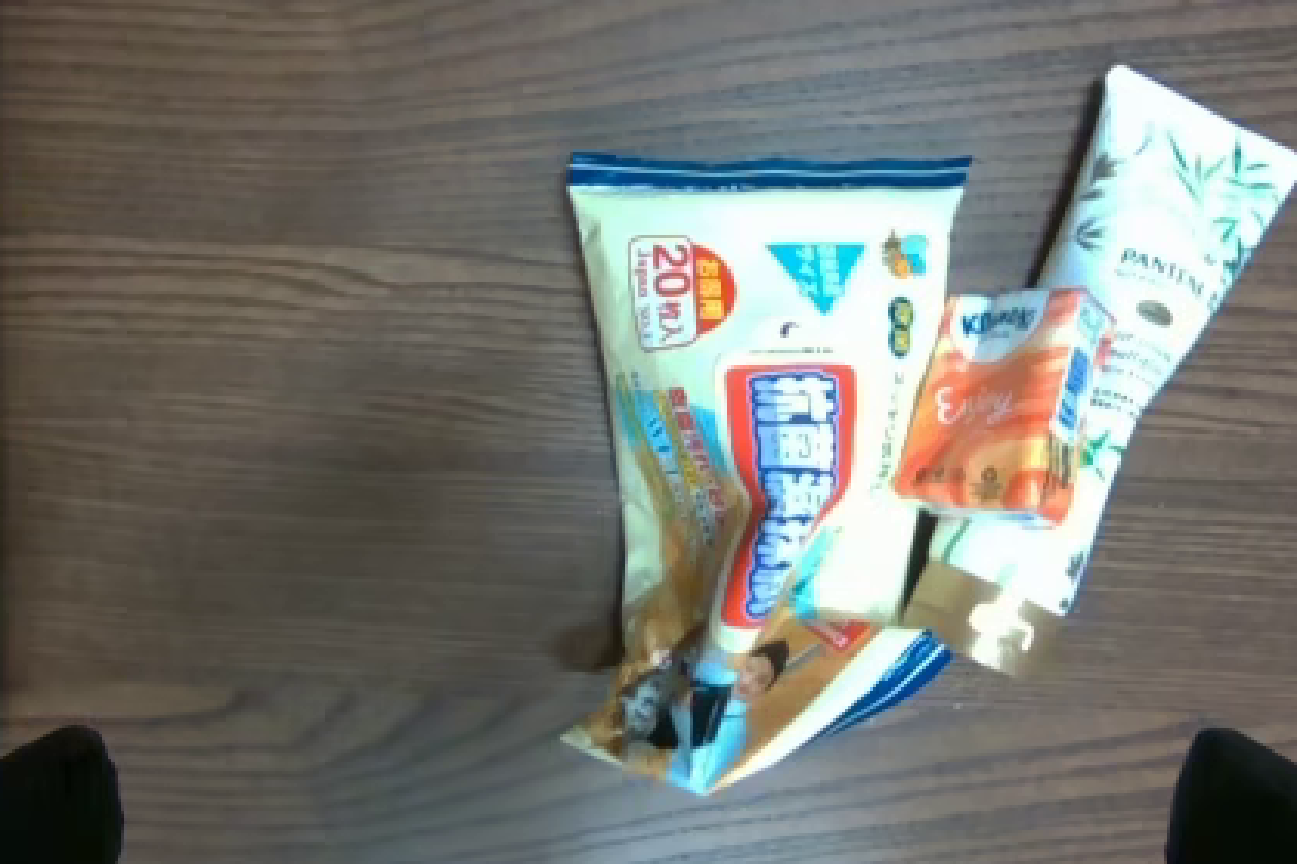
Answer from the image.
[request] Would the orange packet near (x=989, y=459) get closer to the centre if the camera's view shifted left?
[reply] No.
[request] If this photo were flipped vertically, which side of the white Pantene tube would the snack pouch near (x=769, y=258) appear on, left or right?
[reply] Left.
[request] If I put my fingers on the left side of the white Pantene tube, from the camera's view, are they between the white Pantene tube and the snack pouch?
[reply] Yes.
